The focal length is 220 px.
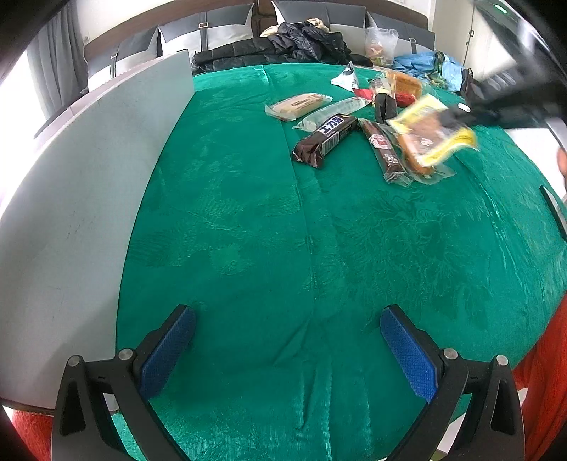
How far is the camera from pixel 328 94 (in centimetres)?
29.4

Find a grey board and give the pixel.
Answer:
(71, 212)

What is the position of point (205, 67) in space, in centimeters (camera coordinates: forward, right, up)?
(70.2, -37.4, 80.8)

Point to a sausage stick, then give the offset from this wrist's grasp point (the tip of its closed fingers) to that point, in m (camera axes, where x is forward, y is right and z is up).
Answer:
[384, 151], offset (0.043, 0.089, 0.120)

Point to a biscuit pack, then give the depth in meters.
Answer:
[296,106], 0.226 meters

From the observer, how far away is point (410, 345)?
0.074m

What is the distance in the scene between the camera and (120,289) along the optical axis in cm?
11.9

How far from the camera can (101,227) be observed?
106mm

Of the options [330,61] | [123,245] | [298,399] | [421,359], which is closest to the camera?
[421,359]

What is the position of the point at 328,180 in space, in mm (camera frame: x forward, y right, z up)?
(170, 34, 51)

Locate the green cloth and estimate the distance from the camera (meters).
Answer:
[269,227], 0.146 meters

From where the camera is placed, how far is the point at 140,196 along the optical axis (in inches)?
6.41

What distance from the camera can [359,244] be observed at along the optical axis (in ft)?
0.449

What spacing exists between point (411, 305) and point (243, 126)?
9.61 inches

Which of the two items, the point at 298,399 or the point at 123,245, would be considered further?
the point at 123,245

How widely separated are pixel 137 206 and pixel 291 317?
0.157 m

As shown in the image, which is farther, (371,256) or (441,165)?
(441,165)

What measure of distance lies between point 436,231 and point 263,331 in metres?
0.145

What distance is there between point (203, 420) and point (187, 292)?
3.00 inches

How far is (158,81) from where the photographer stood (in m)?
0.176

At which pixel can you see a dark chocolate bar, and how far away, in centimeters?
[326,140], 18.0 centimeters

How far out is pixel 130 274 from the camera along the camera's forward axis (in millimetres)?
126
